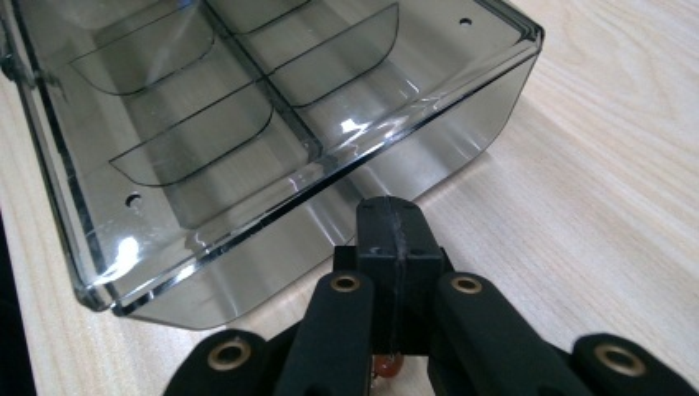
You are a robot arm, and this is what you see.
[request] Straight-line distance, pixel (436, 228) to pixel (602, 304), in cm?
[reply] 5.4cm
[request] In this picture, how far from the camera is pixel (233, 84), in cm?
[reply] 16.4cm
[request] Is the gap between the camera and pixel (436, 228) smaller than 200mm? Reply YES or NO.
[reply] YES
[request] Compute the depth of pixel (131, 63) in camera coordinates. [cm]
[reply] 17.8cm
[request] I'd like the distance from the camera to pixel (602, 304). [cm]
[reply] 10.7cm
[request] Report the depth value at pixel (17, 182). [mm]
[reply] 153mm
